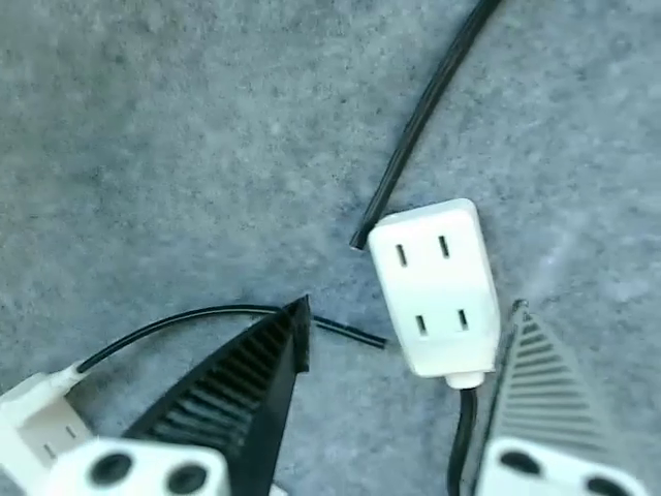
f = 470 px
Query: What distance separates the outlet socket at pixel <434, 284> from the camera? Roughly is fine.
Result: around 14 centimetres
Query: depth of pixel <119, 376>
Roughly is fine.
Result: around 20 centimetres
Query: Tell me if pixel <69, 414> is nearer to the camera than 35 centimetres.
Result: yep
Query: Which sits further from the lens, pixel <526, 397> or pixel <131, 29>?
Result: pixel <131, 29>
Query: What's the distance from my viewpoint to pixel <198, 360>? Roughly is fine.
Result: around 19 centimetres
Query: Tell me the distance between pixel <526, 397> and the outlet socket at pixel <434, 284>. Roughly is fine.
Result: around 5 centimetres
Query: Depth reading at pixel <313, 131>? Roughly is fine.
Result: around 15 centimetres
